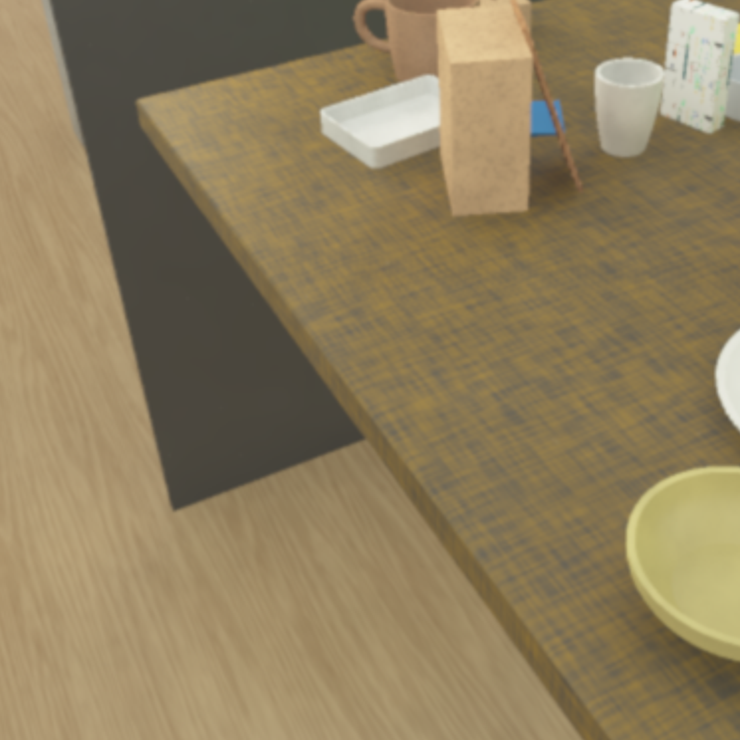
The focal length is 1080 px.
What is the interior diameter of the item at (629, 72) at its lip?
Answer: 4.8 centimeters
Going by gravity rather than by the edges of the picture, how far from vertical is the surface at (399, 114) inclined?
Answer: 88°
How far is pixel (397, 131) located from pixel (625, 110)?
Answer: 19.7 centimeters
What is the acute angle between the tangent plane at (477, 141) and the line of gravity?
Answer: 0°
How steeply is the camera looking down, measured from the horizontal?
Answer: 39°
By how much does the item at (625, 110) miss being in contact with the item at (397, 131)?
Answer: 9.6 centimeters
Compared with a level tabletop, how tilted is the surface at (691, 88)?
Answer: 90°
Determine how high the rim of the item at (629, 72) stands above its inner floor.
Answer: 6.0 centimeters
